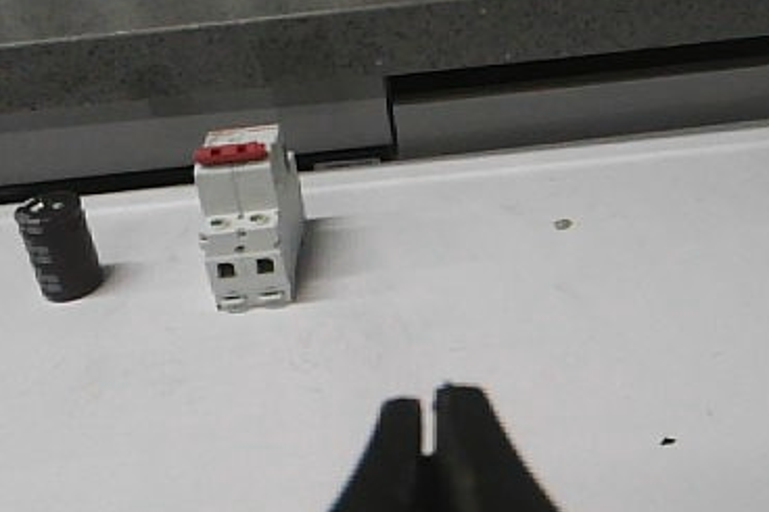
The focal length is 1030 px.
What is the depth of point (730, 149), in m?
0.562
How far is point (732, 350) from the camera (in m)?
0.409
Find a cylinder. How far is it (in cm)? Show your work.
Position in the image: (53, 226)
Endpoints: (43, 196), (77, 297)
Size in the image = √((77 − 43)² + (297 − 196)²) = 107 px
Actual size ≈ 5.1 cm
Depth = focal length × actual size / size in the image = 1030 × 5.1 / 107 = 49.1 cm
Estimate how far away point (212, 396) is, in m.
0.423
